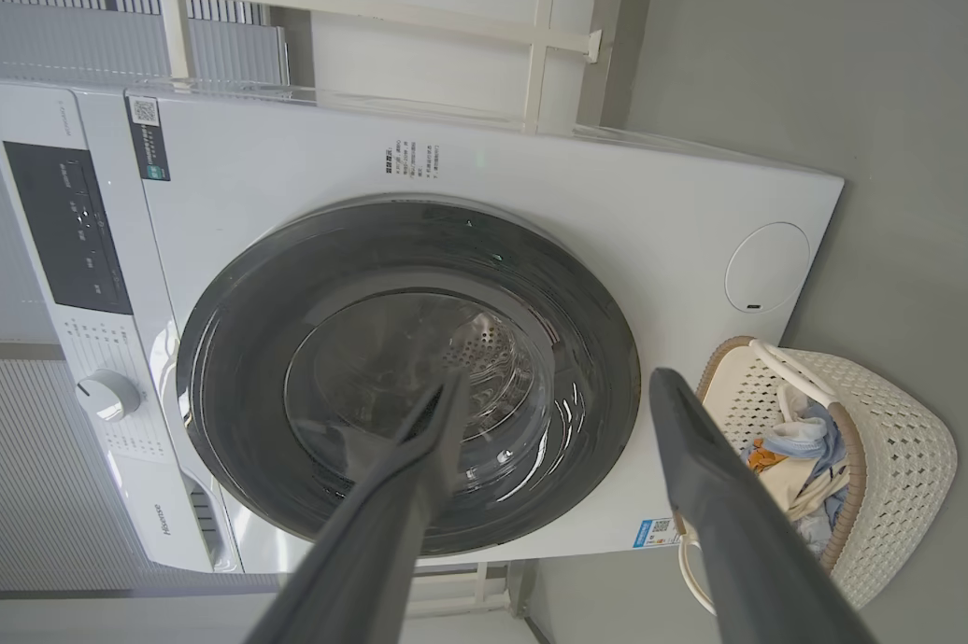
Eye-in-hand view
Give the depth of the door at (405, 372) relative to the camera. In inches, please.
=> around 20.9 inches
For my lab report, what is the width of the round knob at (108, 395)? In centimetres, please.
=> around 5.6 centimetres
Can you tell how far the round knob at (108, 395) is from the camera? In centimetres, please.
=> around 44.3 centimetres
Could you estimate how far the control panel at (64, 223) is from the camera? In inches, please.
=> around 14.9 inches
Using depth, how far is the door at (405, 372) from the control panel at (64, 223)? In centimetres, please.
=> around 33.2 centimetres
